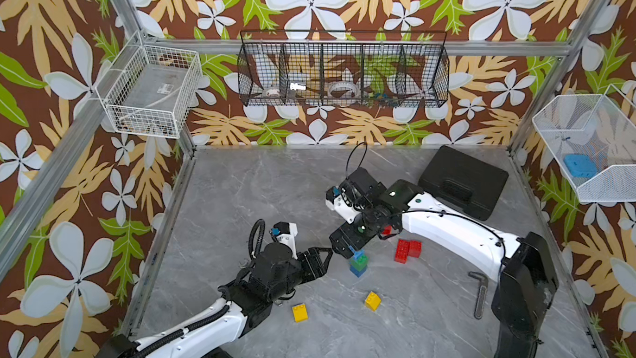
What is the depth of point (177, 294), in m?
0.896
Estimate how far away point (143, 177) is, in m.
0.979
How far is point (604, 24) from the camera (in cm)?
86.4
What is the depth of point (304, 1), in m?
0.864
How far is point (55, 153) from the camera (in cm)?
64.7
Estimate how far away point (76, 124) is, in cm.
70.0
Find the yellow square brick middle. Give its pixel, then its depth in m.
(373, 301), 0.866 m
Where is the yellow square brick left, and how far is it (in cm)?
(300, 311), 84.7 cm
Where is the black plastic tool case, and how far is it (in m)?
(474, 184), 1.073 m
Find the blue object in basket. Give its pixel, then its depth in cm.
(580, 165), 82.3 cm
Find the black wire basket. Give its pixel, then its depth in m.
(302, 69), 1.010 m
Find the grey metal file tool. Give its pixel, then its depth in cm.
(482, 287), 90.1 cm
